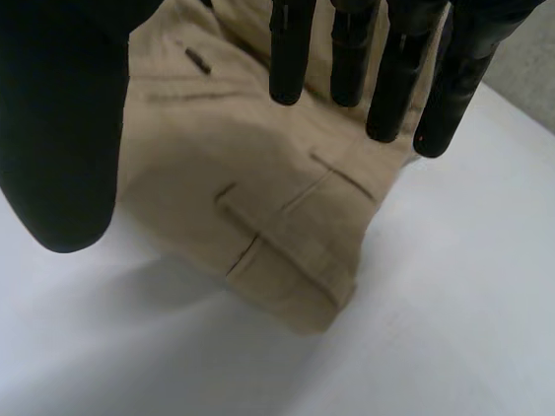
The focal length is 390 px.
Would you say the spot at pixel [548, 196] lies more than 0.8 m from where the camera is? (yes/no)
No
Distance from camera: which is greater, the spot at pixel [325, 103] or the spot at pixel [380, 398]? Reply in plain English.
The spot at pixel [325, 103] is more distant.
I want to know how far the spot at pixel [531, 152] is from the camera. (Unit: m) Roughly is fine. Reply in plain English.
Maybe 0.46 m.
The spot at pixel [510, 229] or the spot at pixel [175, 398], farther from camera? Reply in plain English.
The spot at pixel [510, 229] is the more distant one.
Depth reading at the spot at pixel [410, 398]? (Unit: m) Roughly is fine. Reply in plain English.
Its depth is about 0.16 m.
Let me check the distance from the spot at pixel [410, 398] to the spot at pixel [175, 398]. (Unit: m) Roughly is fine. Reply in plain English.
Around 0.10 m, point to point.
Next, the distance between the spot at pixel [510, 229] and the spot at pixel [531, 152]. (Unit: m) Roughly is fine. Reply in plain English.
Approximately 0.22 m.
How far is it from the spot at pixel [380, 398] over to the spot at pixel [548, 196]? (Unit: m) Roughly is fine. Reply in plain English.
~0.34 m
